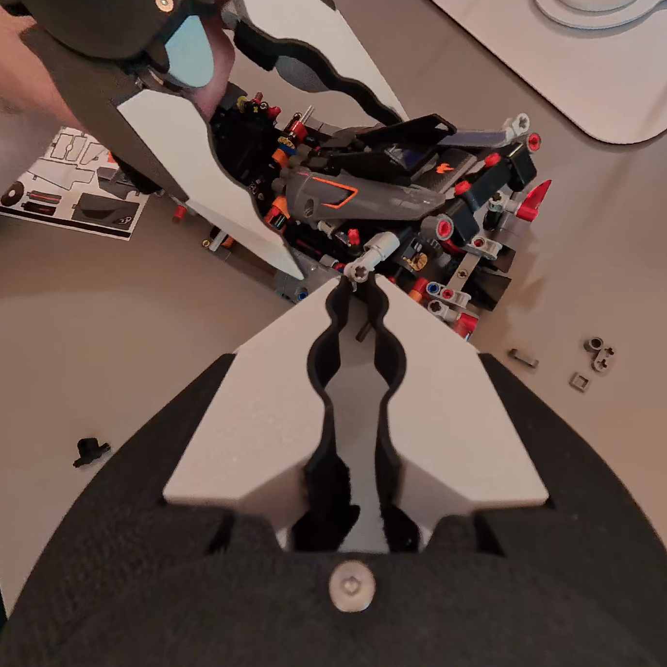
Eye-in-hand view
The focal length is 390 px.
the printed sheet @ (67,192) distance from the model @ (369,192): 29.1 cm
the spot at pixel (117,101) depth: 15.2 cm
depth to the printed sheet @ (67,192): 32.8 cm
depth of the model @ (369,192): 15.9 cm
camera range to the spot at pixel (586,470): 6.7 cm
estimated depth of the spot at pixel (250,368): 9.1 cm
d(the spot at pixel (2,152), the spot at pixel (250,368)): 28.4 cm
the spot at pixel (570,443) to the spot at pixel (117,101) dist: 18.6 cm
